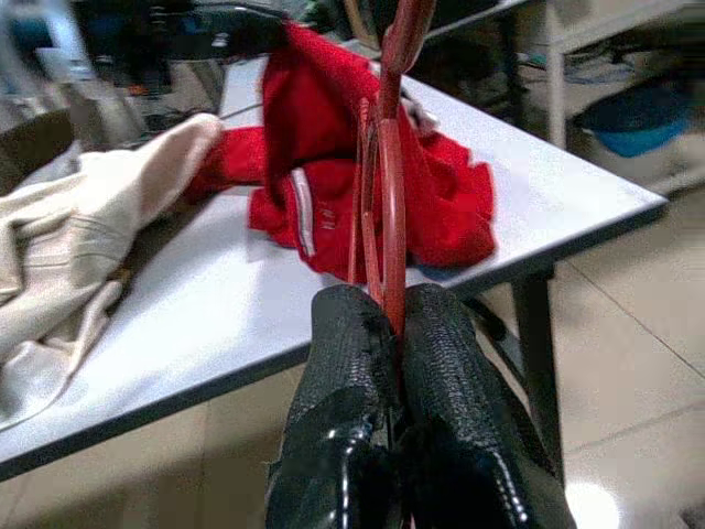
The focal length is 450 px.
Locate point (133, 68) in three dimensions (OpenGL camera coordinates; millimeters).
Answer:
(-116, 104, -239)

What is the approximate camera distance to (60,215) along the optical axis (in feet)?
1.341

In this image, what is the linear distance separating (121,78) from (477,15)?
0.897 meters

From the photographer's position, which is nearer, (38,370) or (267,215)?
(38,370)

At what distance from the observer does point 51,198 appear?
49.3cm

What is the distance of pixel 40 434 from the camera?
0.902ft

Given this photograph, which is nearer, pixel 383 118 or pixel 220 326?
pixel 383 118

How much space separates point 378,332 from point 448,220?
0.201 meters

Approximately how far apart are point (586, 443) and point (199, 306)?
2.805 feet

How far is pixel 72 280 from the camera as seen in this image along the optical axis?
36.8cm

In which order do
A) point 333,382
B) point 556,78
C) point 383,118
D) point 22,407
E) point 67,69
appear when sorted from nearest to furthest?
point 333,382 → point 383,118 → point 67,69 → point 22,407 → point 556,78

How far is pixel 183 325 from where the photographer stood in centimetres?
32.5

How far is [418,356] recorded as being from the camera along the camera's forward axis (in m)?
0.071

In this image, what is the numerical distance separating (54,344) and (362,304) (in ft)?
1.162

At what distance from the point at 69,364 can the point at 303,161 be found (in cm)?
22.9

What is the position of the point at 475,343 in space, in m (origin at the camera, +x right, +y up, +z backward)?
(0.021, -0.013, -0.073)

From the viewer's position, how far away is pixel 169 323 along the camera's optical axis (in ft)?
1.091

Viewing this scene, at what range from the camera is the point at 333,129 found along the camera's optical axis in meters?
0.329

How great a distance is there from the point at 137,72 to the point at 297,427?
24.4cm

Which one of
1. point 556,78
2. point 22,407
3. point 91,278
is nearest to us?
point 22,407

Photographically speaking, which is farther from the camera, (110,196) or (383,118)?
(110,196)

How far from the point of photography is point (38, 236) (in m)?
0.407

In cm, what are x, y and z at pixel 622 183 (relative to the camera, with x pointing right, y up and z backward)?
(19.2, 5.4, -30.9)
